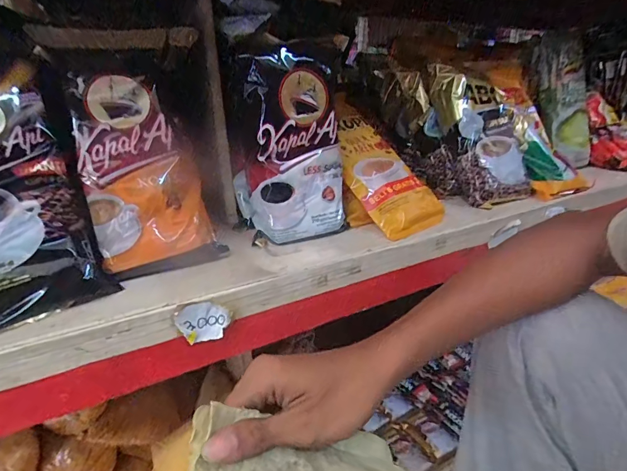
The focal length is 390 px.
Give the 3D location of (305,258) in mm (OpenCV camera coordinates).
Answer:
(-8, 24, 404)

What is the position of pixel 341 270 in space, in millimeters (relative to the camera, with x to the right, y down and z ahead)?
(28, 34, 380)

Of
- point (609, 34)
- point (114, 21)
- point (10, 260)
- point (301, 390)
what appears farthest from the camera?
point (609, 34)

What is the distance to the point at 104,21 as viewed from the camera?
342 millimetres

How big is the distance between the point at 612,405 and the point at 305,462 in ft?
0.845

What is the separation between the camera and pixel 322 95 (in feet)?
1.323

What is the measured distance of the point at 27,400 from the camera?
0.271m

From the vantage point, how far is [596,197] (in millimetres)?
599

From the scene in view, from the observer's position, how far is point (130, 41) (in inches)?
13.81

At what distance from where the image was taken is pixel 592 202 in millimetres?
586

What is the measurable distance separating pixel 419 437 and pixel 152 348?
21.36 inches

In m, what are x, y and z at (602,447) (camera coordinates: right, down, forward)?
(0.240, 0.176, 0.322)

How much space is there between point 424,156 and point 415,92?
98 millimetres

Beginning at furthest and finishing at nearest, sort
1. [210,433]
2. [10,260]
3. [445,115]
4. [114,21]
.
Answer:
1. [445,115]
2. [114,21]
3. [10,260]
4. [210,433]

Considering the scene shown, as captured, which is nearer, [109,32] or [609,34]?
[109,32]

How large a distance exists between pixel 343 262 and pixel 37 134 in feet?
0.944

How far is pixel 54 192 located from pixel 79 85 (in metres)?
0.099

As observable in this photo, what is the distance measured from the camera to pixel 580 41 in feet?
2.453

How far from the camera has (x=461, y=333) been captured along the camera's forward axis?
0.982 feet

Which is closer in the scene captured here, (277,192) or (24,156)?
(24,156)

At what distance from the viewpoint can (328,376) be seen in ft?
0.831

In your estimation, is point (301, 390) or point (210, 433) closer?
point (210, 433)

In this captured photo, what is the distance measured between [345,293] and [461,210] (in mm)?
264
